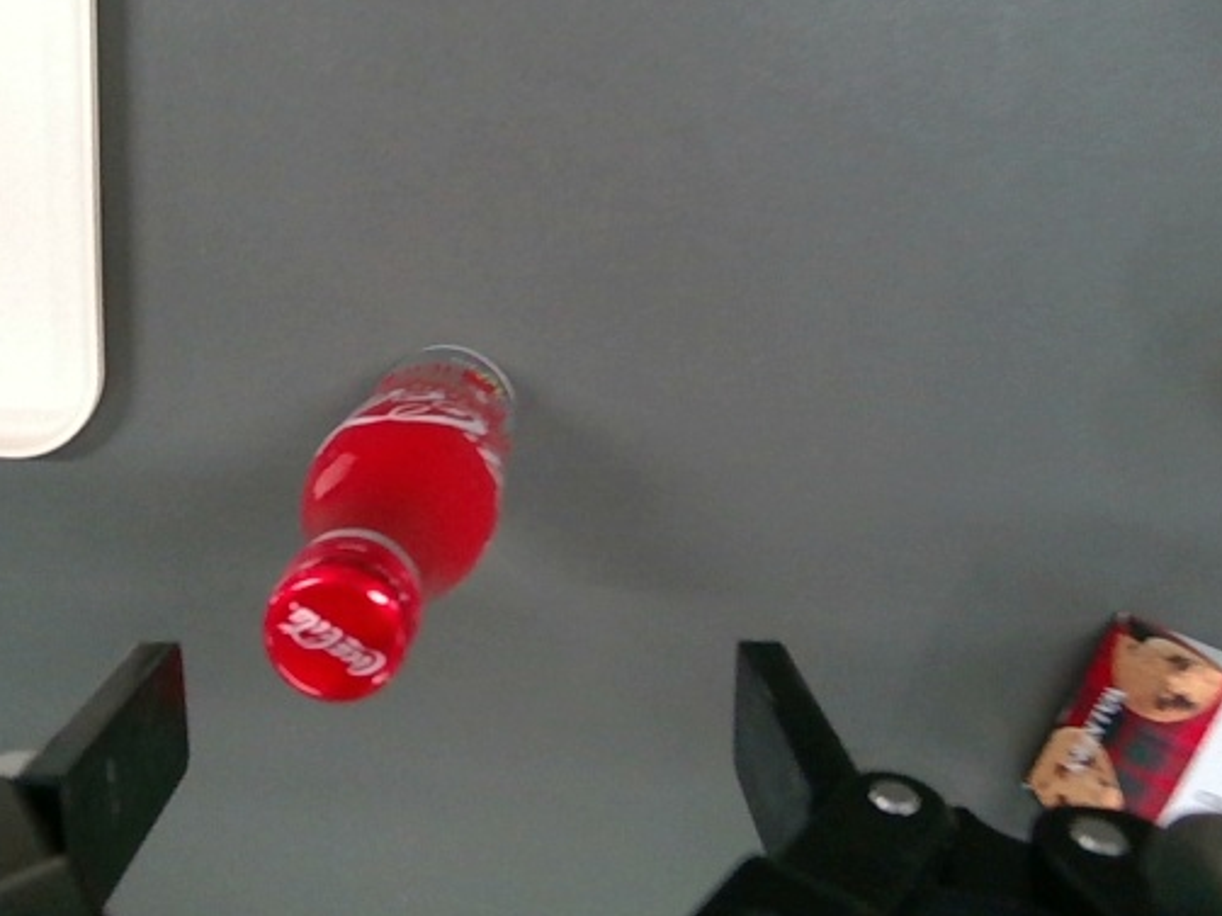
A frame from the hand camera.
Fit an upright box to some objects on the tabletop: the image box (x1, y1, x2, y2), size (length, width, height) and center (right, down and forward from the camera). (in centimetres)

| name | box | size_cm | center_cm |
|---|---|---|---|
| red coca-cola bottle | [265, 345, 513, 700] | [5.0, 4.4, 17.3] | [-5.5, 0.2, 27.0] |

